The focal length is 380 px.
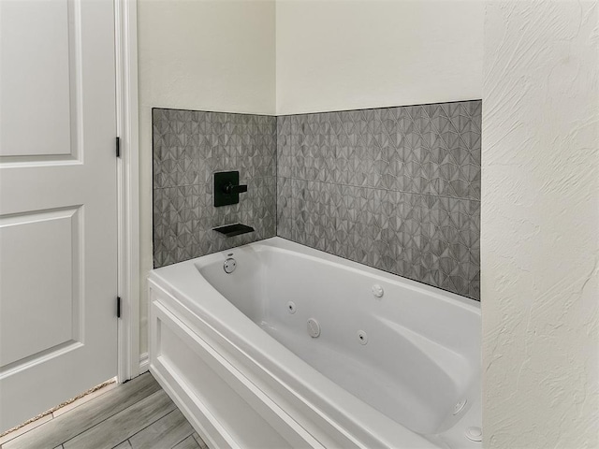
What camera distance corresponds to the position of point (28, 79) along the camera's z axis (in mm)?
1435

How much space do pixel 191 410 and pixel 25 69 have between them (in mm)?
1498

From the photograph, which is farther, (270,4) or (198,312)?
(270,4)

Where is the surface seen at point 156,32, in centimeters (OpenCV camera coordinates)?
(-68, -92, 179)

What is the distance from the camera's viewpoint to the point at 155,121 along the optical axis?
182 cm

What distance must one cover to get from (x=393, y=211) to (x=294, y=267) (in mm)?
654

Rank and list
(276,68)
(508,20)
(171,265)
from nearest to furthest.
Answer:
(508,20)
(171,265)
(276,68)

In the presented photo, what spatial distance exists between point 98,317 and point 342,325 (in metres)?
1.16

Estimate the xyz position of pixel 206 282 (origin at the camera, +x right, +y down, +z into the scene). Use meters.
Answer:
(-0.43, 0.27, 1.74)

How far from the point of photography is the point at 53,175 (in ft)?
5.04

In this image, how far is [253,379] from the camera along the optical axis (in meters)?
1.21

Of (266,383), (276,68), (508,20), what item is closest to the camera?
(508,20)

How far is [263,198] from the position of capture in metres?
2.37

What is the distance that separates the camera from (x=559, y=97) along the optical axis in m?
0.39

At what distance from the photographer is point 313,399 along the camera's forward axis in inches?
39.0

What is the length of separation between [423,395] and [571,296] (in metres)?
1.27

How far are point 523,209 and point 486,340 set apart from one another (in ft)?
0.58

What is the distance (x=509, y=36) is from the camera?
43 centimetres

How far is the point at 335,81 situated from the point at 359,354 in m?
1.40

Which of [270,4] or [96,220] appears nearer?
[96,220]

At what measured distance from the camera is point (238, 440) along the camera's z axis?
1331 mm

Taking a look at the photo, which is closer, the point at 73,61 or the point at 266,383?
the point at 266,383

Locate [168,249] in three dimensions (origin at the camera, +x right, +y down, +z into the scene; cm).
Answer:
(-68, 13, 196)
